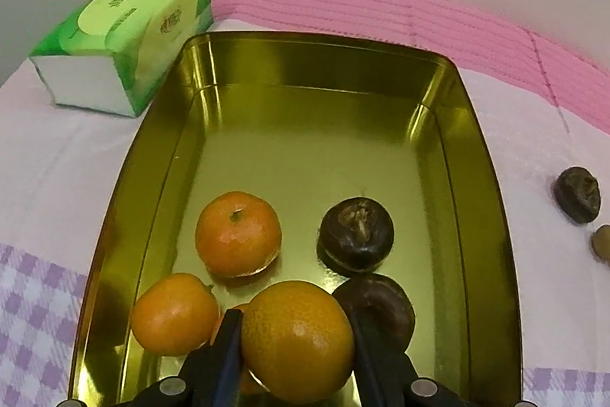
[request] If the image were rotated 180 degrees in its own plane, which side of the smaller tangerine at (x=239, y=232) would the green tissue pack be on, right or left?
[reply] right
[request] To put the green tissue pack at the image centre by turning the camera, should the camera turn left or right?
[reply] left
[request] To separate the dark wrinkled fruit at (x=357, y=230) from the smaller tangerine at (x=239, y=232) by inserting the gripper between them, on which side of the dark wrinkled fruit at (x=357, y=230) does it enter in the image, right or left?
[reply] left
